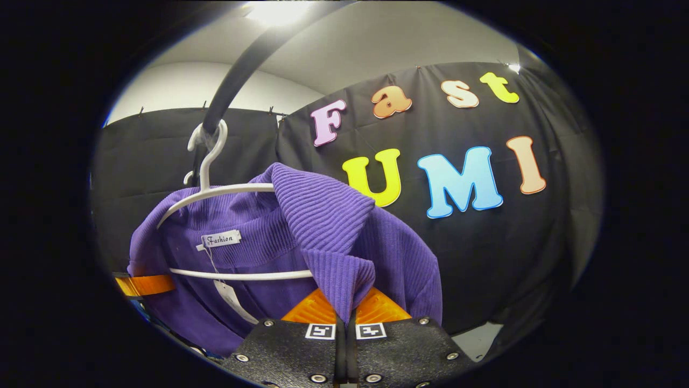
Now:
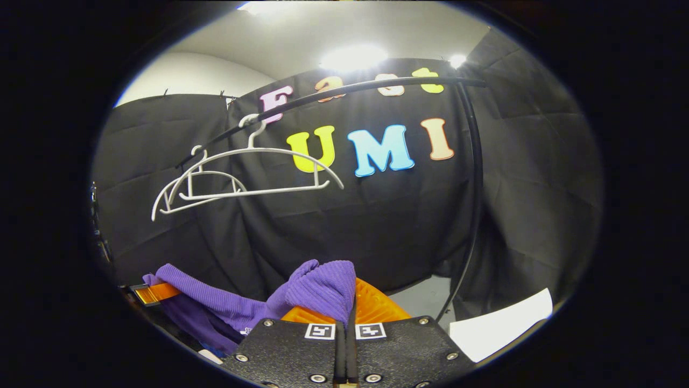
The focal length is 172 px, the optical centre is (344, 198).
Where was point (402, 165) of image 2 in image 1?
[488, 202]
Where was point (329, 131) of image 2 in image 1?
[393, 156]
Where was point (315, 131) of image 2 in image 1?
[376, 156]
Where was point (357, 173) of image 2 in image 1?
[430, 214]
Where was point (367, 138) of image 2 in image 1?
[443, 165]
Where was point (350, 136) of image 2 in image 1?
[421, 162]
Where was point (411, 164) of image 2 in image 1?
[499, 201]
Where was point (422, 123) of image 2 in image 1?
[508, 143]
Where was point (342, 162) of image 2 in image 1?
[411, 198]
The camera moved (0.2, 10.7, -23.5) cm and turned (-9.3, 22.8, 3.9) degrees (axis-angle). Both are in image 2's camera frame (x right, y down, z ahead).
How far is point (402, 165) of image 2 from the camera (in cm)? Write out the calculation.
Match in image 1: (488, 202)
Lens distortion: too large to triangulate
Estimated depth ≈ 100.2 cm
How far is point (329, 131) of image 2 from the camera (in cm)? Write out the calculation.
Match in image 1: (393, 156)
Lens distortion: too large to triangulate
Estimated depth ≈ 104.7 cm
